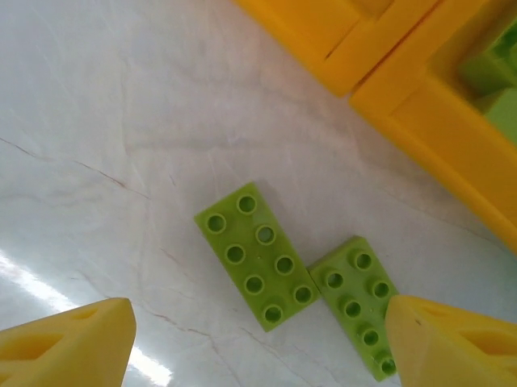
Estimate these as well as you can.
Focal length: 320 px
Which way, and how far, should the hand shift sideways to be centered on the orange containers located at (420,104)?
2.4 inches to the right
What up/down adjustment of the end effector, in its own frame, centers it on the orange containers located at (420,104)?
2.0 inches up
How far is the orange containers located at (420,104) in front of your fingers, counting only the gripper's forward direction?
2.1 inches
